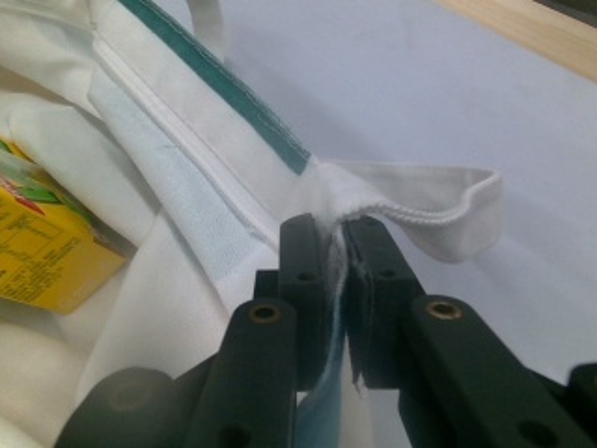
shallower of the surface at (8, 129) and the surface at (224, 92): The surface at (224, 92).
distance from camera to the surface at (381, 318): 78mm.
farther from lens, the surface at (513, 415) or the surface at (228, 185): The surface at (228, 185).
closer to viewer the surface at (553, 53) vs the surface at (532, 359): The surface at (532, 359).
